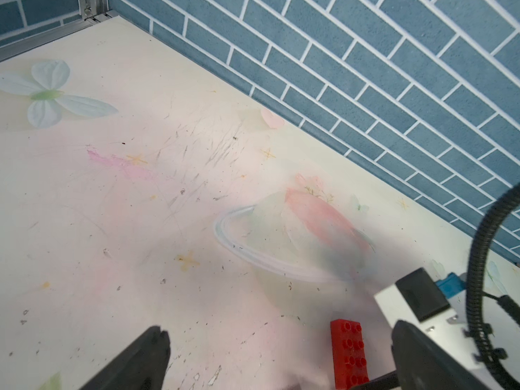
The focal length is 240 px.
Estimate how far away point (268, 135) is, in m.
0.429
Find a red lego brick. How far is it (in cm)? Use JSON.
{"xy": [347, 330], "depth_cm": 27.4}
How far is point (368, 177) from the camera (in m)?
0.510
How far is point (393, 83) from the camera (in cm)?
42.0
